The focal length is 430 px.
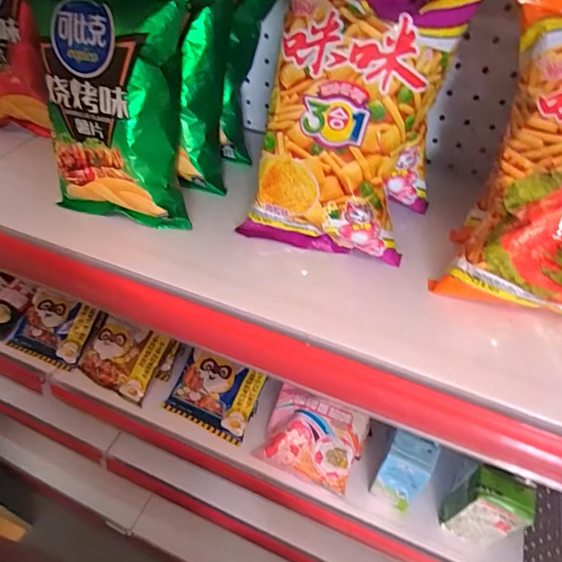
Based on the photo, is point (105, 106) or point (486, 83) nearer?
point (105, 106)

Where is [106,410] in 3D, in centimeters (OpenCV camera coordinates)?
(-26.5, 19.7, 62.8)

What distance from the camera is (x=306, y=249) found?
0.39m

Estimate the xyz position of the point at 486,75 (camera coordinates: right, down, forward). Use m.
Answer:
(0.192, -0.191, 0.428)

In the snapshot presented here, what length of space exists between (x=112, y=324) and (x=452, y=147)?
52.1 centimetres

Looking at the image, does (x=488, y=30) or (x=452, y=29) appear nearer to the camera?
(x=452, y=29)

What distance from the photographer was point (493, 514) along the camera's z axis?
1.455 ft

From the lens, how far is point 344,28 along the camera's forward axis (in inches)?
12.22

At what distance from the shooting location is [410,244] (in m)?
0.44

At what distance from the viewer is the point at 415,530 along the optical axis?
20.46 inches

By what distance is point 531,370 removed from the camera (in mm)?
310

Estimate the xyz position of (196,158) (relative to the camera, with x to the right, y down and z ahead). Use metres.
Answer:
(-0.082, -0.115, 0.418)

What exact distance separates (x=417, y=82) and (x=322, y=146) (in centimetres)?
7.5

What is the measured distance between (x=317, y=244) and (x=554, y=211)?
17.7cm

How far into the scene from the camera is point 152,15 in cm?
31.5

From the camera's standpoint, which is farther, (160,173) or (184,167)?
(184,167)

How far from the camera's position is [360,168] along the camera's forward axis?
33.1 cm

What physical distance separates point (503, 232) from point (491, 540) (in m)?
0.38

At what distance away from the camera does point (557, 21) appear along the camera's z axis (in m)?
0.27

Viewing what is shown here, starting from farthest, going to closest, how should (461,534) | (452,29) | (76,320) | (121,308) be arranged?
(76,320)
(461,534)
(121,308)
(452,29)

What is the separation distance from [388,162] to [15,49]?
1.320 feet

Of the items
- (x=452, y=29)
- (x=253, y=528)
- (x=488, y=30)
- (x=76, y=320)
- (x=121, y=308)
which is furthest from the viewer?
(x=253, y=528)

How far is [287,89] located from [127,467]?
81.5cm
